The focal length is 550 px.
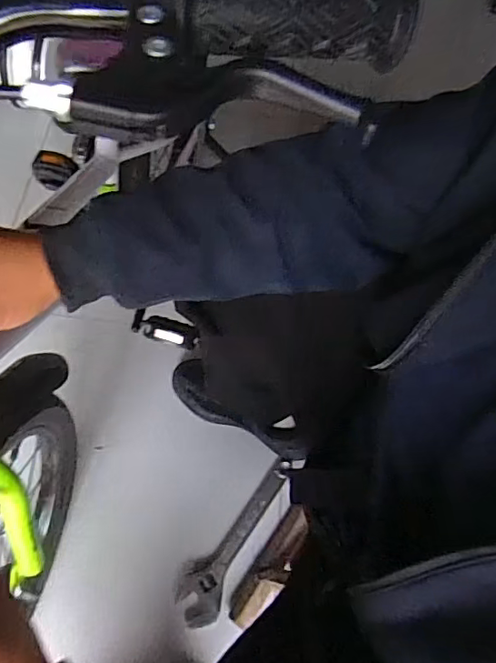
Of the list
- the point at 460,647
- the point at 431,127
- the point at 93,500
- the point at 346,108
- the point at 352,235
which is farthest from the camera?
the point at 93,500

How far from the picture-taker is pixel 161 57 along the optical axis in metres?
0.182

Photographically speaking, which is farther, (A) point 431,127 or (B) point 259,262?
(B) point 259,262

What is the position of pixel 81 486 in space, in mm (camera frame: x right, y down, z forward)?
(-280, 257, 902)

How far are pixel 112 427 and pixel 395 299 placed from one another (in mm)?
692

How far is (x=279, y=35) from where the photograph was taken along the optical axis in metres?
0.212

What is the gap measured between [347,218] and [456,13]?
1752 mm

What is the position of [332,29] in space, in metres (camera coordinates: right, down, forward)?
(0.033, -0.119, 0.214)

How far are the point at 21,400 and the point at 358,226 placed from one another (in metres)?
0.399

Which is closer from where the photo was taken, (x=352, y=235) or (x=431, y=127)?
(x=431, y=127)

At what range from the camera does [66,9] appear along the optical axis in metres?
0.196

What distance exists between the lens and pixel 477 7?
1750mm

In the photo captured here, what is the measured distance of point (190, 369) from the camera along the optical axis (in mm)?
970

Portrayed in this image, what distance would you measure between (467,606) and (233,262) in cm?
27.0

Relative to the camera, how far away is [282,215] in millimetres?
411

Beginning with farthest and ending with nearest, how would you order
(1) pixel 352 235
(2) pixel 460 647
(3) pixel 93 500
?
(3) pixel 93 500 > (1) pixel 352 235 > (2) pixel 460 647

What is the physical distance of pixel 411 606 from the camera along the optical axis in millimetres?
317

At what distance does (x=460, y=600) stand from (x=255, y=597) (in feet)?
2.058

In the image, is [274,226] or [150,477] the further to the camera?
[150,477]

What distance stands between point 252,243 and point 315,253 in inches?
2.01

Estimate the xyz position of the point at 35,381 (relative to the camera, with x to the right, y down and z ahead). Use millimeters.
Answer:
(-242, 56, 608)

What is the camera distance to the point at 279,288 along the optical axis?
46.5 cm

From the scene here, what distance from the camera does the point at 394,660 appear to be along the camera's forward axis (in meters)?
0.328
